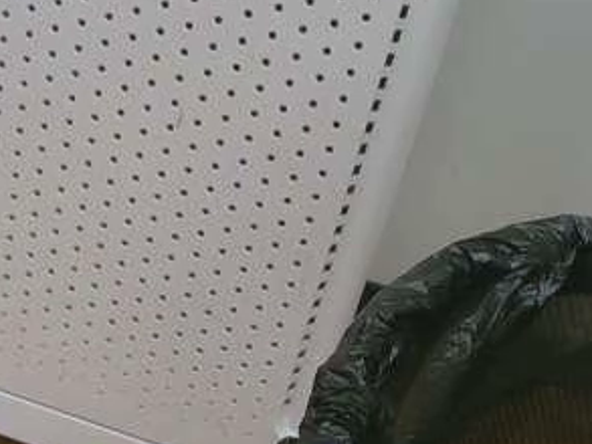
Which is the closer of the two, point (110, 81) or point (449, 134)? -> point (110, 81)
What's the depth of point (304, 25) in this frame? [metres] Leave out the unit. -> 0.484
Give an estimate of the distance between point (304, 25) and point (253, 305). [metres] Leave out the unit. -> 0.187
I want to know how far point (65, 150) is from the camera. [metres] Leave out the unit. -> 0.538
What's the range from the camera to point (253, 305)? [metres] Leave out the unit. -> 0.548
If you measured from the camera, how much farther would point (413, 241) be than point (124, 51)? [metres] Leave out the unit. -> 0.558
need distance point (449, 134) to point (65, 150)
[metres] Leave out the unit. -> 0.592
